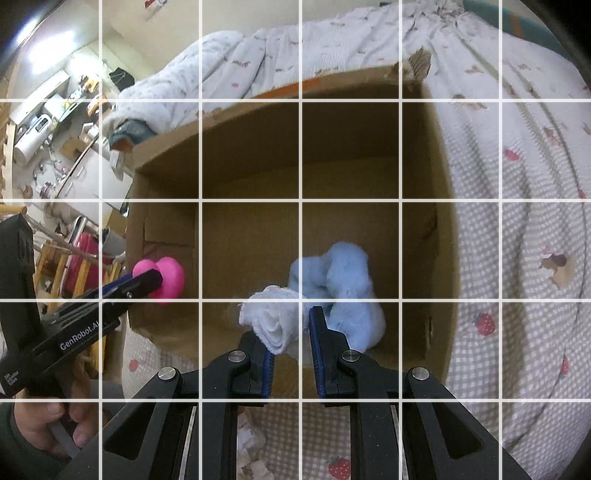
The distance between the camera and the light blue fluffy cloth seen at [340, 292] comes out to 0.148 meters.
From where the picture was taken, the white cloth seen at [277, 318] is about 0.097 meters away.
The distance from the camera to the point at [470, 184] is 0.184 meters.
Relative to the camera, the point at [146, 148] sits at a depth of 0.212 meters.
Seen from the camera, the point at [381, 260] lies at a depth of 0.189 meters.
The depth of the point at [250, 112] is 0.132 meters.
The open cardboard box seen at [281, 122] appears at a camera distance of 0.147 meters.
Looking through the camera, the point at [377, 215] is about 0.193 meters away.
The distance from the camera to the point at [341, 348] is 0.085 meters.
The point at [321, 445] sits 0.152 meters from the camera.
